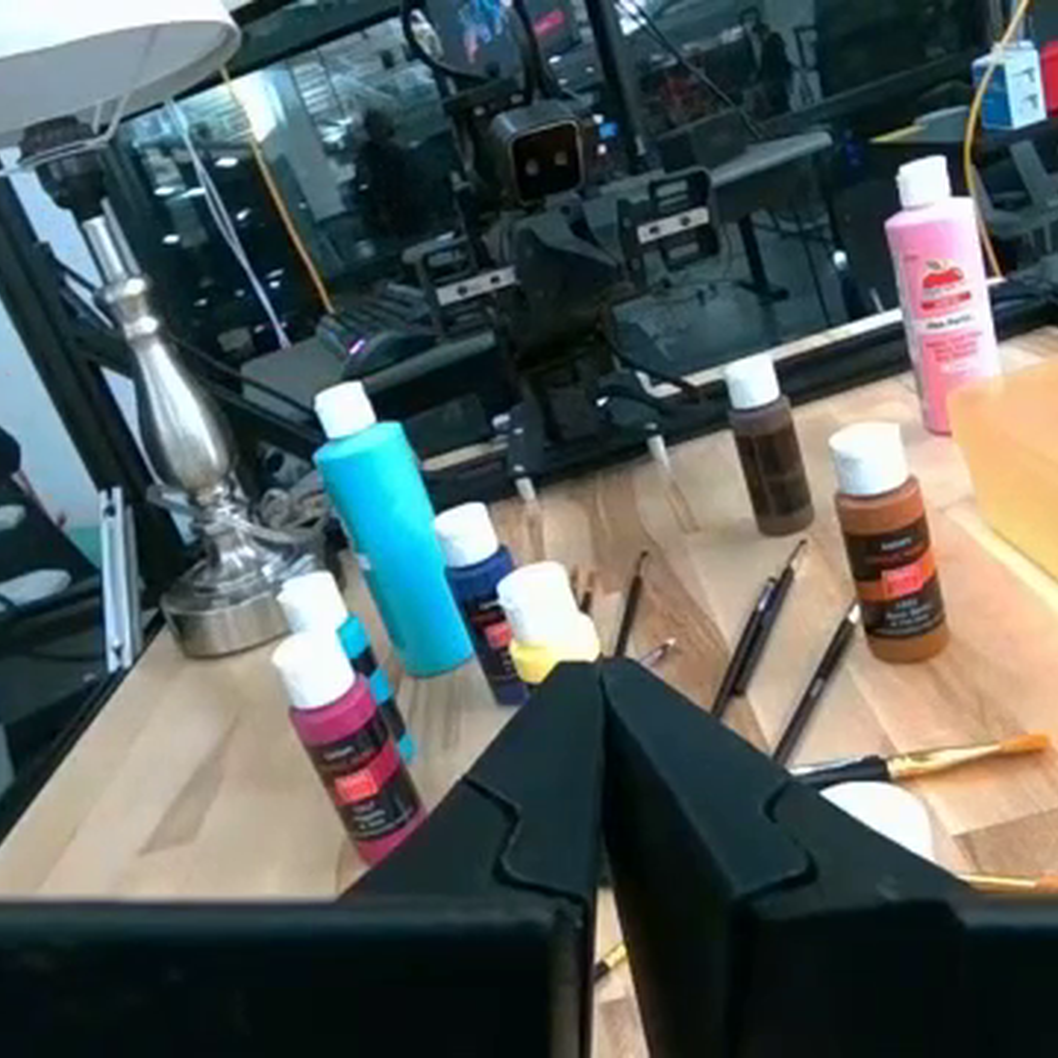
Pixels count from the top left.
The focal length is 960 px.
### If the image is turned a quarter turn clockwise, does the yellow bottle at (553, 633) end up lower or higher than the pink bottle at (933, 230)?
higher

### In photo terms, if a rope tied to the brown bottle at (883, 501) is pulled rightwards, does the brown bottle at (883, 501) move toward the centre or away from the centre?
away from the centre

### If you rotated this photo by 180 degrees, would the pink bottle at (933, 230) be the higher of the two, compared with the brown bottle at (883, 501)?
no

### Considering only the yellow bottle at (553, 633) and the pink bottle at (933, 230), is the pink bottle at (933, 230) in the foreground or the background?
the background

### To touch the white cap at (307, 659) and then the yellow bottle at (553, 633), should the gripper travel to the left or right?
right

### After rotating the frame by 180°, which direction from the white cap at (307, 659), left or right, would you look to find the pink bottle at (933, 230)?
left

